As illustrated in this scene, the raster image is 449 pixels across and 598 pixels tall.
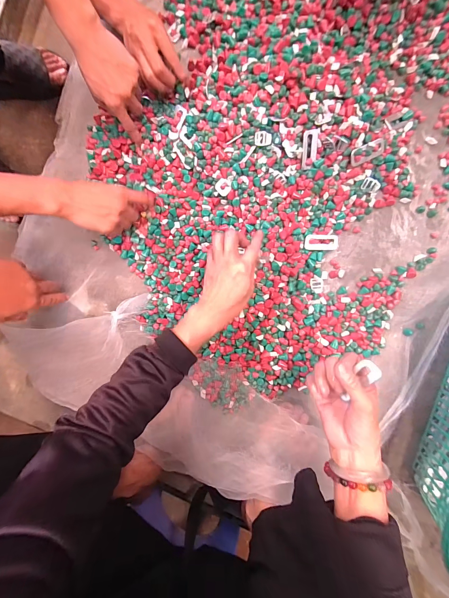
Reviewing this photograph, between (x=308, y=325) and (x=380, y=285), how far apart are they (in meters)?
0.152

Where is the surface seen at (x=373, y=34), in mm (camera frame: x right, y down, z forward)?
(254, -451, 438)

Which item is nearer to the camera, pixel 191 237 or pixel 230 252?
pixel 230 252

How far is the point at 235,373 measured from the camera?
0.486m

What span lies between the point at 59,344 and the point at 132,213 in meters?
0.271

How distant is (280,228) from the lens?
1.507ft

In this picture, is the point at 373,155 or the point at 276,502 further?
the point at 373,155

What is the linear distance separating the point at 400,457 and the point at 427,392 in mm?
132

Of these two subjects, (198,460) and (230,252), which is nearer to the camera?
(230,252)

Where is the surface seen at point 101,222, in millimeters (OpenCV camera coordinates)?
(-189, -117, 395)

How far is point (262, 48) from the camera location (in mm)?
439

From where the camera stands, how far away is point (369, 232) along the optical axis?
0.468 m

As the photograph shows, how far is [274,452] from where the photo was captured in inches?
16.79

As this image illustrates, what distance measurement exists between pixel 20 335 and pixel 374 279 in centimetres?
64.4

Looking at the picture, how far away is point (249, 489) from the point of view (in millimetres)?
378

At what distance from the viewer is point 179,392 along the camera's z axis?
48.0cm

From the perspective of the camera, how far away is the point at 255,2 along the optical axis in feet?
1.479

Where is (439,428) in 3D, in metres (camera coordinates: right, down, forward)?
(0.369, 0.223, 0.441)

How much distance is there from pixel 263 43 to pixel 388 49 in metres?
0.214

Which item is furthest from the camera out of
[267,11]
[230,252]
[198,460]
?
[267,11]

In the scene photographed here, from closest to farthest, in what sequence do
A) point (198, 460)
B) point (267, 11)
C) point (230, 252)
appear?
point (230, 252) → point (198, 460) → point (267, 11)

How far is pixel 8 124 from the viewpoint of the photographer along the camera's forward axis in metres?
0.641

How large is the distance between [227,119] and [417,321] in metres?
0.498
